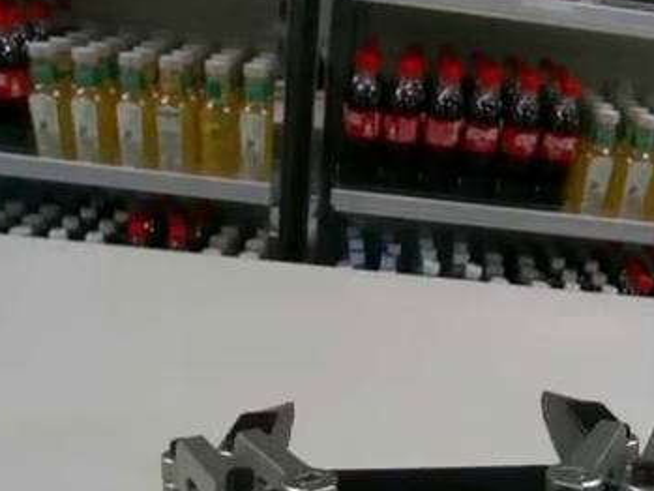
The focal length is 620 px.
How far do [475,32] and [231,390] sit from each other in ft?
3.52

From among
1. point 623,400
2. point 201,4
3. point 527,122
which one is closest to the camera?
point 623,400

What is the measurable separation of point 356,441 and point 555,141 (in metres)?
0.84

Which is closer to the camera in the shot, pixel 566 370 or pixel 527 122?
pixel 566 370

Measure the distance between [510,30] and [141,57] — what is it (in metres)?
0.72

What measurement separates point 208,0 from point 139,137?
14.58 inches

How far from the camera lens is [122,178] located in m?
1.14

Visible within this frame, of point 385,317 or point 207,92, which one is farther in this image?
point 207,92

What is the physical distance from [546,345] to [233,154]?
2.519ft

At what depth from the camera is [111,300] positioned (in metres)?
0.54

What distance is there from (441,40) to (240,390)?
1051 mm

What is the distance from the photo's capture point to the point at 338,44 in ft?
3.37

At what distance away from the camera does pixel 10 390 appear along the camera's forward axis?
421mm

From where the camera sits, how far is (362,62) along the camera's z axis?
1.06 meters

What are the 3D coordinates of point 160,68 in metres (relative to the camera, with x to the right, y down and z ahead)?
(-0.281, -0.303, 1.117)

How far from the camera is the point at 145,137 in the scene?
114.3cm

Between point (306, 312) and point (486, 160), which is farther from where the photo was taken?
point (486, 160)

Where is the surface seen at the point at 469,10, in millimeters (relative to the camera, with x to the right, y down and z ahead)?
(234, -383, 994)

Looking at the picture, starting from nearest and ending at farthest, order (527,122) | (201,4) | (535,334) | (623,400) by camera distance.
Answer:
(623,400)
(535,334)
(527,122)
(201,4)

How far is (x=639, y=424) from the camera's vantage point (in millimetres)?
409

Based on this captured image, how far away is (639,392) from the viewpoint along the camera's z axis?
44.7cm

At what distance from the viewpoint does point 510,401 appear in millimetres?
431

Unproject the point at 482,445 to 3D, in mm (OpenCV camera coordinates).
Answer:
(102, 130, 385)
